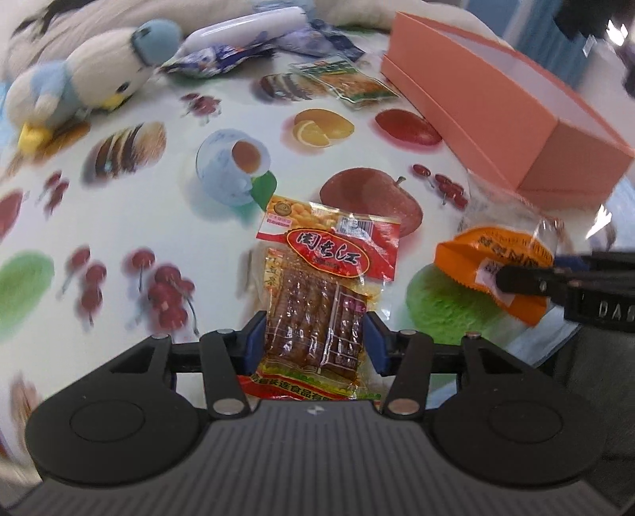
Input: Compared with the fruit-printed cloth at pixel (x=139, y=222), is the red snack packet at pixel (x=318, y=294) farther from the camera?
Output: no
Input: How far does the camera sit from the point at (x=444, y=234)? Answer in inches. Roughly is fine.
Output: 9 inches
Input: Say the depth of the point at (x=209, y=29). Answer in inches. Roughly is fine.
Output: 14 inches
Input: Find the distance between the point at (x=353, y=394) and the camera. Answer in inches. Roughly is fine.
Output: 5 inches
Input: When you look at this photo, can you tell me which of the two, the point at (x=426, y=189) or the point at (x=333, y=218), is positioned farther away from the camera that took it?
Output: the point at (x=426, y=189)
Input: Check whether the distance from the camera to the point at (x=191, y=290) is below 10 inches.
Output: yes
